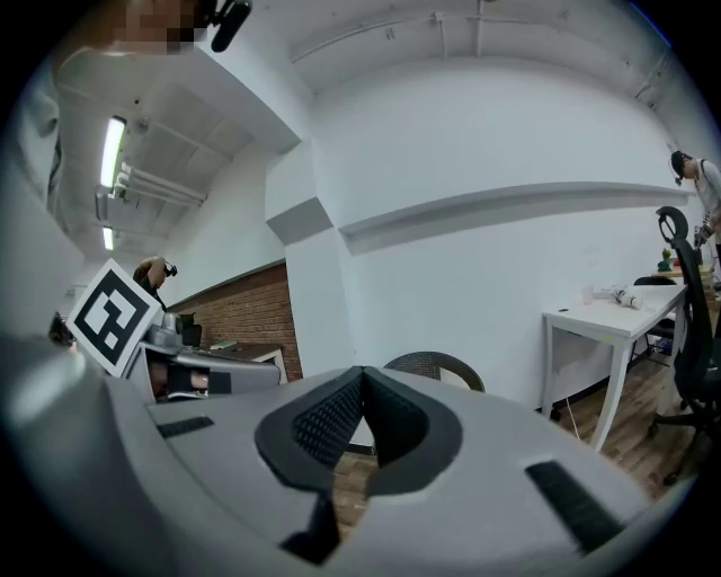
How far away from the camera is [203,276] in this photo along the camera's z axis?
5.659 ft

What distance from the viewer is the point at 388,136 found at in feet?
3.013

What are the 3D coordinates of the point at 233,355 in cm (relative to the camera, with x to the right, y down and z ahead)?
(-102.5, 57.7, 112.3)

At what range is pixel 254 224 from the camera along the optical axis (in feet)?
4.498

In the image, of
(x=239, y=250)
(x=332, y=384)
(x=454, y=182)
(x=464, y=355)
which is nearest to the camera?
(x=332, y=384)

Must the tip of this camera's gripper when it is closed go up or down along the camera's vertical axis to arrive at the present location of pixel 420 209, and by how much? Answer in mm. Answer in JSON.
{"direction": "up", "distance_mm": 488}

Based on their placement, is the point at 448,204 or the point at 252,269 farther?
the point at 252,269

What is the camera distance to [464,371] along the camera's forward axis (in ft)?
2.445

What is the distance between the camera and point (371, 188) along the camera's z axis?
3.099 ft

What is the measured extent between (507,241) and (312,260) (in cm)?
119.9

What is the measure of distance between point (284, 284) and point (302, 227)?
58.3 cm

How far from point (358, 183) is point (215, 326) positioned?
239.1cm

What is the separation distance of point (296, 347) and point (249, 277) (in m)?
0.879

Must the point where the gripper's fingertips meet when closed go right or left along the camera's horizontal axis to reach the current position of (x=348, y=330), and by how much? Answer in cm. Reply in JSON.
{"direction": "left", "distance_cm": 6.2}

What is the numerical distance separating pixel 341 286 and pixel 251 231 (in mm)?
1110

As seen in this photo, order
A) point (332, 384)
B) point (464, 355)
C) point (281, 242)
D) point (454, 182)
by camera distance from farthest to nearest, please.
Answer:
point (281, 242)
point (464, 355)
point (454, 182)
point (332, 384)

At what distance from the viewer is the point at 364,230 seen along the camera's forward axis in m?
1.105

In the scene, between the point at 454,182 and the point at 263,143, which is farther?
the point at 263,143

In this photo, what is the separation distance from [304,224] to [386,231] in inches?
20.66

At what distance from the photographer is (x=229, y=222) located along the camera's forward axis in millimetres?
1548

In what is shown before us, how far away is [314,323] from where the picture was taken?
1013 mm

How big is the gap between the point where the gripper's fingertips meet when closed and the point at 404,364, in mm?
918

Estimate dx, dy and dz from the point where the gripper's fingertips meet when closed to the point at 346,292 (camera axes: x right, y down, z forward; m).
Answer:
(-0.077, -0.005, 0.862)

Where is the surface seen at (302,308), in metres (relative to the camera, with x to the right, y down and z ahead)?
(-0.375, 0.155, 1.051)

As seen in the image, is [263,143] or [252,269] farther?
[252,269]

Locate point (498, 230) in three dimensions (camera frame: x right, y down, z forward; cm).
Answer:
(82.5, -32.1, 83.2)

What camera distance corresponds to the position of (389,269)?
41.46 inches
